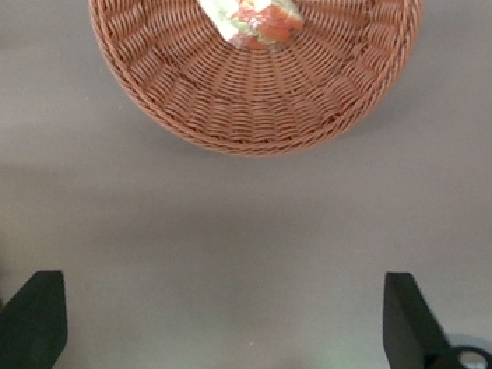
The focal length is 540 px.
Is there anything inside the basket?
Yes, a small item.

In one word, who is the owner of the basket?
Unknown

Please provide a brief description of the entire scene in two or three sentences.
A round, reddish-brown woven basket rests on a plain grey surface and is partly cut off by the top edge of the photo. Inside it is a small item with white, pale green and orange-red colouring. The dark fingers of a gripper are visible at the lower left and lower right.

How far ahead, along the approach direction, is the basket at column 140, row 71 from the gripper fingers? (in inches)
14.2 in

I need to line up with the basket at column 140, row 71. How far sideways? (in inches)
4.3 in left

